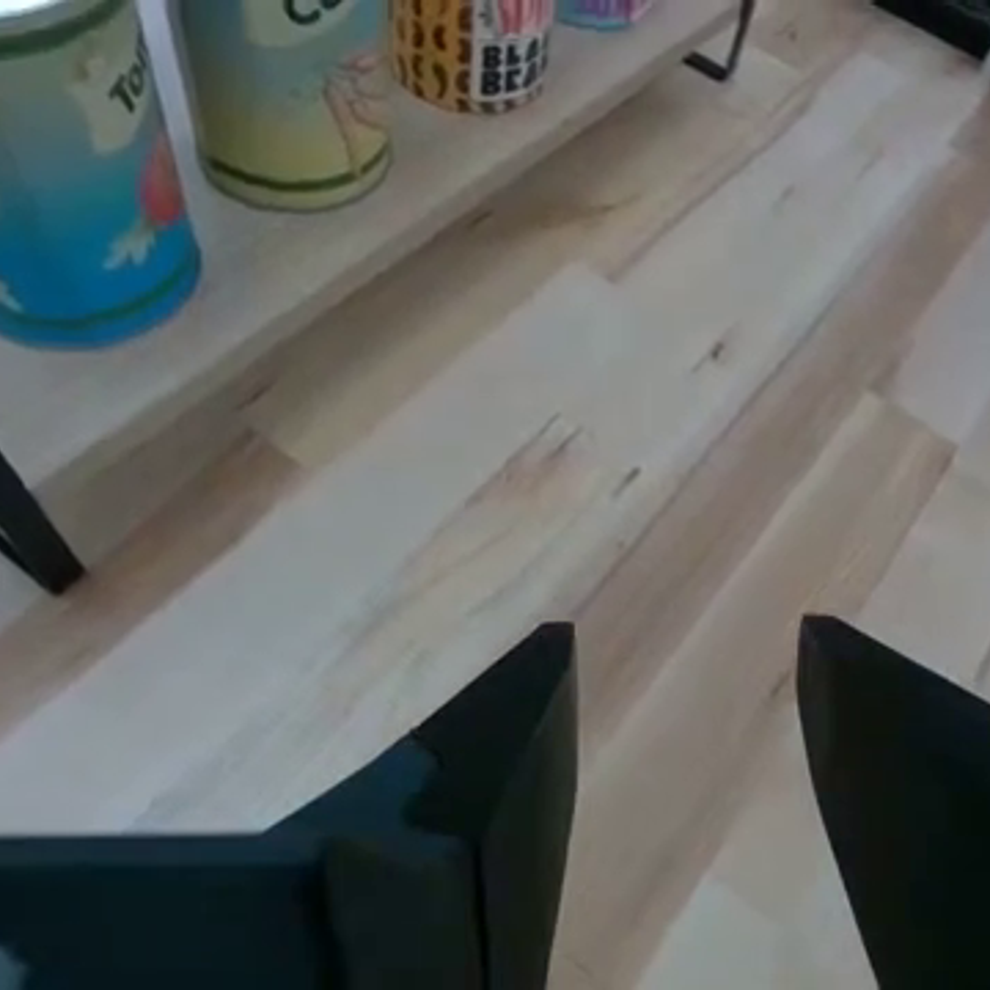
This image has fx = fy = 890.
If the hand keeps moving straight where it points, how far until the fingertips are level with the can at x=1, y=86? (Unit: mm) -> 116 millimeters from the fingertips.
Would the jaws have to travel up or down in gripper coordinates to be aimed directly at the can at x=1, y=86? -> You'd move up.
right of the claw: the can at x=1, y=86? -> Nope
